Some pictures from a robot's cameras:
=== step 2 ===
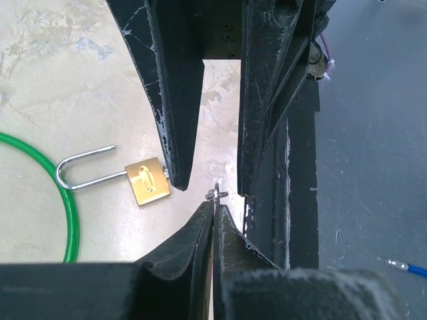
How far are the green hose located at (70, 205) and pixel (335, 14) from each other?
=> Approximately 0.625 m
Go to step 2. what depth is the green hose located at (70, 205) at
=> Approximately 0.362 m
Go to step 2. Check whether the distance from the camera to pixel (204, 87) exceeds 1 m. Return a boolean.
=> False
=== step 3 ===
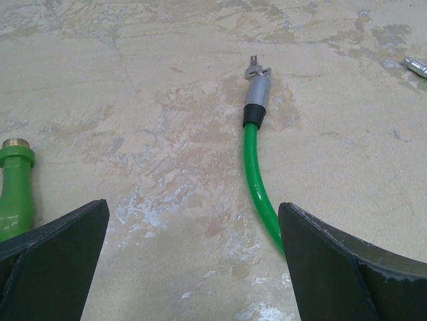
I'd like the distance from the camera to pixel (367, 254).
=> Approximately 0.084 m
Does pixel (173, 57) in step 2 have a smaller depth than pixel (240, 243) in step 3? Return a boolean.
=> True
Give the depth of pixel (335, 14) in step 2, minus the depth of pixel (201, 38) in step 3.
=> 0.253 m
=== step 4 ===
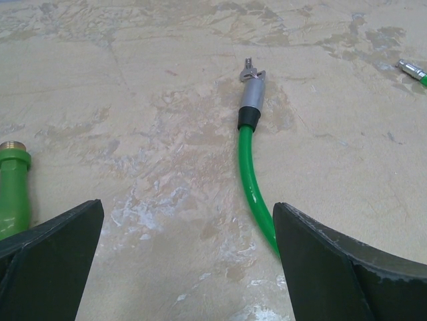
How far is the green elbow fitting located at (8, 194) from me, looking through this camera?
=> Approximately 0.210 m
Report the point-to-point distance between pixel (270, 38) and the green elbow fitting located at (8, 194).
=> Approximately 0.329 m
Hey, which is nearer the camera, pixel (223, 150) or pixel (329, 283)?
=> Pixel (329, 283)
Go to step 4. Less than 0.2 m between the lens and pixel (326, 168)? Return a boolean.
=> False
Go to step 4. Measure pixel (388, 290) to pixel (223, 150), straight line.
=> Approximately 0.214 m
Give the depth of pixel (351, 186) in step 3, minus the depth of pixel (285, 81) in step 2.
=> 0.118 m
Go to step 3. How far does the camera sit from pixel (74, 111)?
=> Approximately 0.281 m
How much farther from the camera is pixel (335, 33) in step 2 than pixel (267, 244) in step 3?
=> 0.353 m
